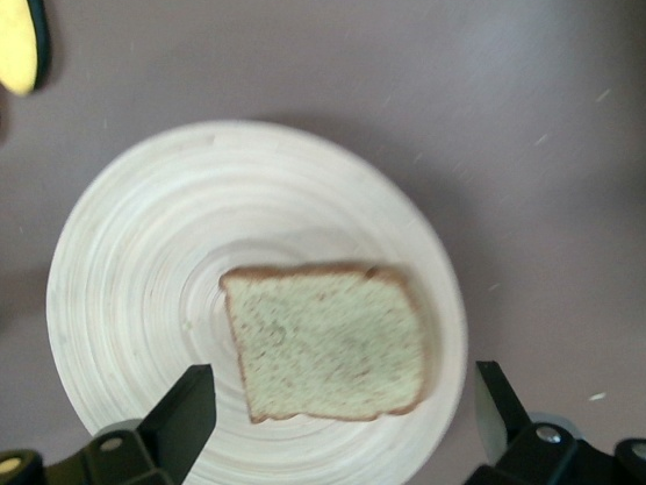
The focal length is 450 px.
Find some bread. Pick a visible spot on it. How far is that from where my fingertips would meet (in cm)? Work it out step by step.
Where the fingertips would meet: at (345, 371), depth ≈ 16.4 cm
Bread: at (327, 341), depth ≈ 31.1 cm
Forward = object depth − fingertip depth = 31.1 − 16.4 = 14.7 cm
Right of the fingertips ≈ -2.2 cm
Down from the fingertips ≈ 3.3 cm
Straight-line distance = √(forward² + right² + down²) = √(14.7² + (-2.2)² + 3.3²) = 15.2 cm
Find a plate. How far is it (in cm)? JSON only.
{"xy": [163, 254], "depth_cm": 33.4}
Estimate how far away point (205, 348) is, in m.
0.35
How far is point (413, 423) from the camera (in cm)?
31.6
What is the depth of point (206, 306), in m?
0.34
